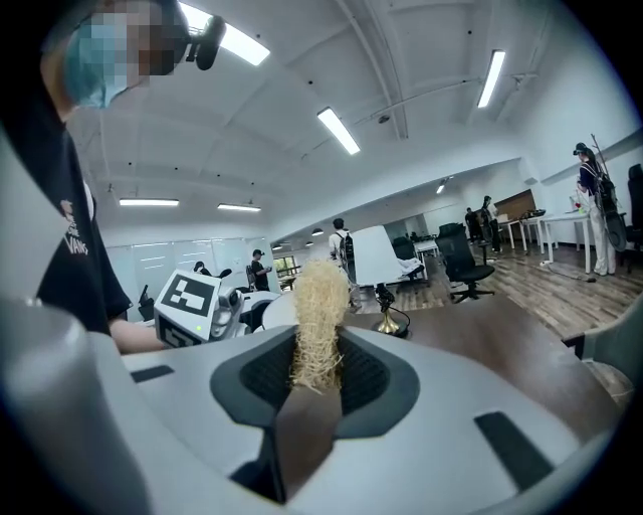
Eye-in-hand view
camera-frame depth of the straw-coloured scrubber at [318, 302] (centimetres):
10
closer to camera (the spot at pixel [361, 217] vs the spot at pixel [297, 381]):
spot at pixel [297, 381]
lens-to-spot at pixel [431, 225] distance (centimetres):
397
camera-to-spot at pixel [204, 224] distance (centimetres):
397
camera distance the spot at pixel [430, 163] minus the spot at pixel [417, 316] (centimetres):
230
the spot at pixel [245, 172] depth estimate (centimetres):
360
